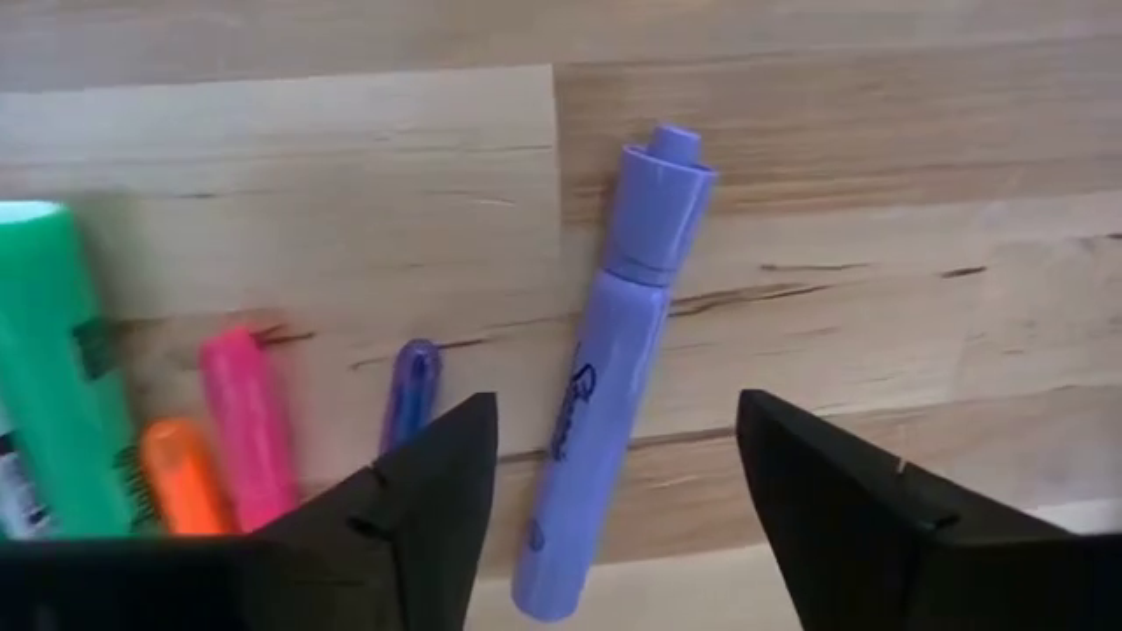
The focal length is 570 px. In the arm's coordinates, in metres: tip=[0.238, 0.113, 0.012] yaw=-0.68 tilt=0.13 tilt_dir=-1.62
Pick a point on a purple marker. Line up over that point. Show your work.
Purple marker: at (610, 367)
Where the gripper would land: (613, 364)
Offset right in the image ≈ -0.001 m
Offset up in the image ≈ -0.001 m
Image right, in the arm's axes = (cos(yaw), sin(yaw)) = (cos(-0.68), sin(-0.68)) = (0.778, -0.629)
Image up, in the arm's axes = (-sin(yaw), cos(yaw)) = (0.629, 0.778)
Move = offset right × image right + offset up × image up = -0.001 × (0.778, -0.629) + (-0.001) × (0.629, 0.778) = (-0.001, 0.000) m
New position = tip + move = (0.238, 0.113) + (-0.001, 0.000) = (0.237, 0.113) m
Length of the move = √((-0.001)² + 0.000²) = 0.001 m
Lined up before the move (within 0.02 m)? 0.001 < 0.02, so yes
